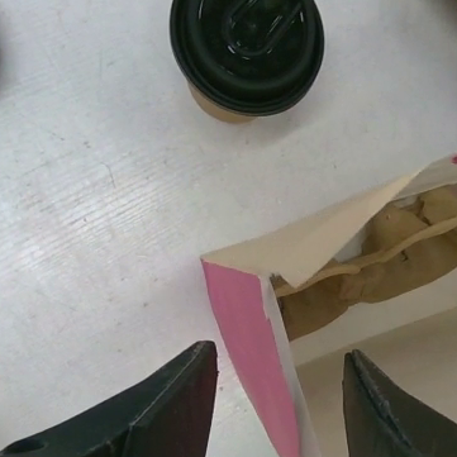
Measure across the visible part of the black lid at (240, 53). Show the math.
Real size ≈ 8.5 cm
Endpoints: (174, 53), (322, 53)
Apparent size = 322 - 174 = 148 px
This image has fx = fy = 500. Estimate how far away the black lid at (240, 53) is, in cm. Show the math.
Depth = focal length × real size / apparent size = 500 × 8.5 / 148 = 28.7 cm
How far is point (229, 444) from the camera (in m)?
0.41
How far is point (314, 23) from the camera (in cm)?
27.8
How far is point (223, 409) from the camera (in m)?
0.40
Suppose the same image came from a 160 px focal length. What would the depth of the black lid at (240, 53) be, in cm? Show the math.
Depth = focal length × real size / apparent size = 160 × 8.5 / 148 = 9.2 cm
